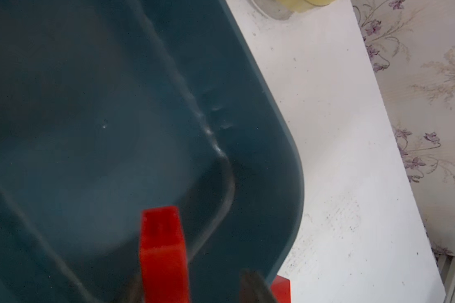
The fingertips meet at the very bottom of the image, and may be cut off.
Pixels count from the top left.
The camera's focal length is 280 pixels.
The separation between the fingertips and the red lego located at 165,280 measures one centimetre.
